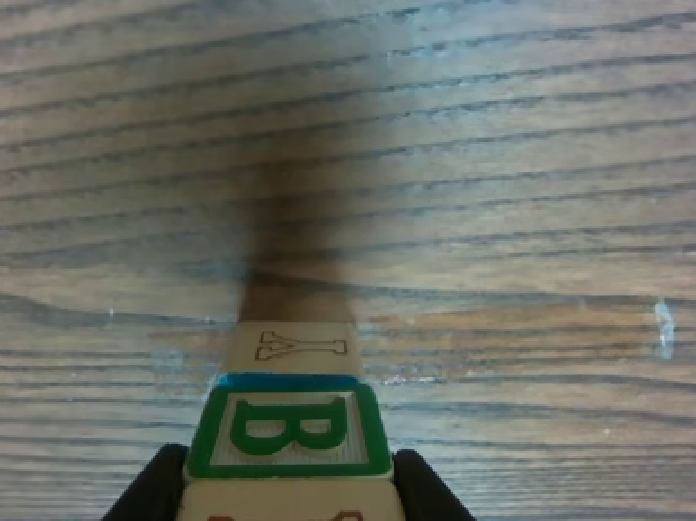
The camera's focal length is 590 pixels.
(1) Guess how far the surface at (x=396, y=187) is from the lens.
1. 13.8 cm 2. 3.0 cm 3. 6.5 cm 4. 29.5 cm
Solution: 1. 13.8 cm
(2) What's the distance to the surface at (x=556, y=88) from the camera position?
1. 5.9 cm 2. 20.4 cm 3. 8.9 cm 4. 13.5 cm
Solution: 4. 13.5 cm
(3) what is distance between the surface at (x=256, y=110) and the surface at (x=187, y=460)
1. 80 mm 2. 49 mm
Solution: 1. 80 mm
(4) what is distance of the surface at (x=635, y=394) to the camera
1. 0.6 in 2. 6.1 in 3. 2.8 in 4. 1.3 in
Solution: 2. 6.1 in
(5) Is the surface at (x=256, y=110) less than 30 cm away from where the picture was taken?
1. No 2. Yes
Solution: 2. Yes
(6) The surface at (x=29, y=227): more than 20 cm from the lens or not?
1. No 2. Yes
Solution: 1. No
